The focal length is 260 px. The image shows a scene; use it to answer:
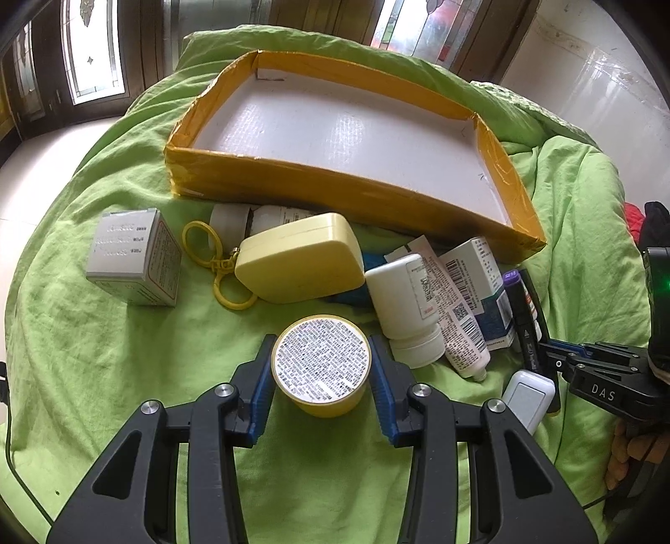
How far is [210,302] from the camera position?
0.13 m

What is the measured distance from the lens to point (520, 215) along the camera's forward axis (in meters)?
0.20

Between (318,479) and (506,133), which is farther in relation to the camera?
(506,133)

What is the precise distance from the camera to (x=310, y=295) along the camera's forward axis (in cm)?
13.9

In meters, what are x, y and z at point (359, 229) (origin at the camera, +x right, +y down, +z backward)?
(0.025, -0.031, -0.171)

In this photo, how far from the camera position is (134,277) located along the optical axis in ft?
0.27

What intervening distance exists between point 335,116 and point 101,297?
0.847 feet

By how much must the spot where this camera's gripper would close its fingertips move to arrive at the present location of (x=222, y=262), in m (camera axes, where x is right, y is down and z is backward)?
(-0.055, -0.042, -0.006)

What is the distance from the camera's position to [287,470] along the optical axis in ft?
0.32

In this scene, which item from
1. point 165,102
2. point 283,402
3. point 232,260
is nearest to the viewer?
point 283,402

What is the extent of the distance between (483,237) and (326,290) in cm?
12.3

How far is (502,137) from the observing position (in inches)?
12.12

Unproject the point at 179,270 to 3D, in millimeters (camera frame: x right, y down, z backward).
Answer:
(-81, -3, -130)

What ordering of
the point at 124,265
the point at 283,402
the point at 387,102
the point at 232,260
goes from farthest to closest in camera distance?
the point at 387,102 → the point at 232,260 → the point at 283,402 → the point at 124,265

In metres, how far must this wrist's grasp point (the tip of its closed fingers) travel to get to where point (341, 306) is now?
0.03

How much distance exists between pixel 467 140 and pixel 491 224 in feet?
0.67

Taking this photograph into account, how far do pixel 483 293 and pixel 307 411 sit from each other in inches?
4.90

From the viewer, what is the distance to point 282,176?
5.39 inches

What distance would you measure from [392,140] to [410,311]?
196mm

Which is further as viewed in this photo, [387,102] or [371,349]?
[387,102]

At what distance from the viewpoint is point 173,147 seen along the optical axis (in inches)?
4.75

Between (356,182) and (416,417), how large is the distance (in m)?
0.12

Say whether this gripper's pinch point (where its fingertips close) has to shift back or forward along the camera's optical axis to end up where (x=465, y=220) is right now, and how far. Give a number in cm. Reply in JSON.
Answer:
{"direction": "forward", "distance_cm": 2.4}

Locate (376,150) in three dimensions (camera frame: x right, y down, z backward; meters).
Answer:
(0.051, -0.118, -0.219)

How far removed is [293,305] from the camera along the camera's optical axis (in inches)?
5.64

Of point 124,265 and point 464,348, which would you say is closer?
point 124,265

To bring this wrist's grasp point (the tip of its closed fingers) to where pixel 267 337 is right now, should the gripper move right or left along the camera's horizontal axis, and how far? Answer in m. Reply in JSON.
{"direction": "left", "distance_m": 0.024}
